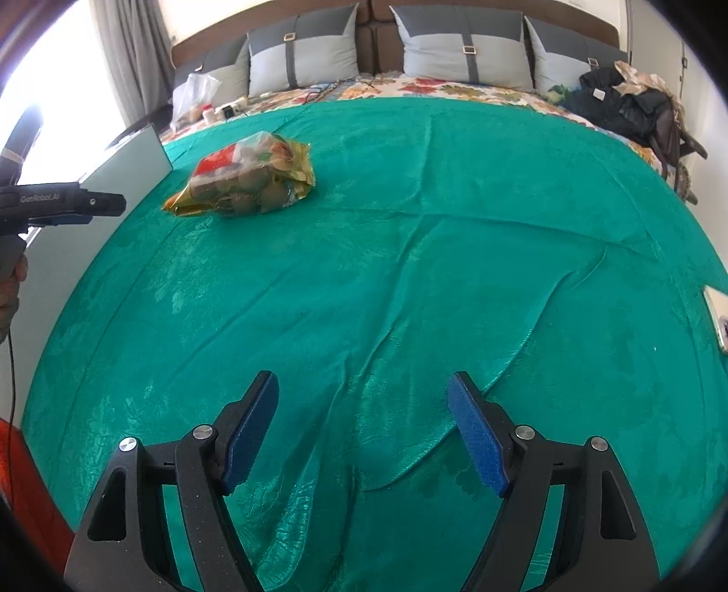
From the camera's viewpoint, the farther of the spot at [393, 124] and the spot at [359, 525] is the spot at [393, 124].
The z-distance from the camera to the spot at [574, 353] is 11.4 cm.
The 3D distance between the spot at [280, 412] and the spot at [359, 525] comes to 6.4 cm.
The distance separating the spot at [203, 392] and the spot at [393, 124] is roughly 36.6 cm.
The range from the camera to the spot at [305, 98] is 79.5 cm.
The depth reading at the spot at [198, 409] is 12.4 cm.
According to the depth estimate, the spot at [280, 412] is 12.1 cm from the camera.
